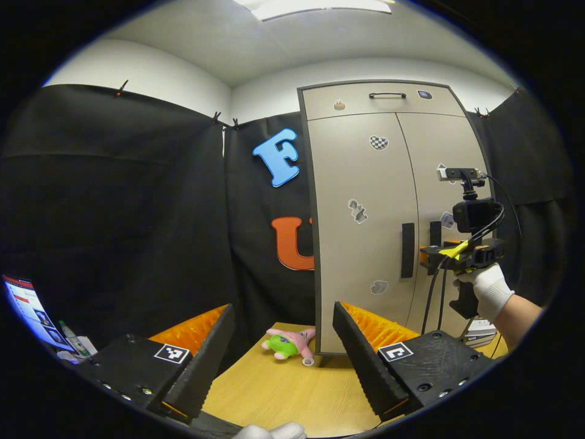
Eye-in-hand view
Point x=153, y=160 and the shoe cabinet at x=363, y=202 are 0.801 m apart.
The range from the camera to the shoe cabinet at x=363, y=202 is 0.445 m.
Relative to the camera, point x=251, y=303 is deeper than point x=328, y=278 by 0.574 m.
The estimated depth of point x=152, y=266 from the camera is 0.593 m.
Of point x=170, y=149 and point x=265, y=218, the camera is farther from point x=265, y=218.
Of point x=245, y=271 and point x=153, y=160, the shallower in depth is point x=153, y=160.
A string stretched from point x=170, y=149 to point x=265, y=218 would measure 0.626 m.
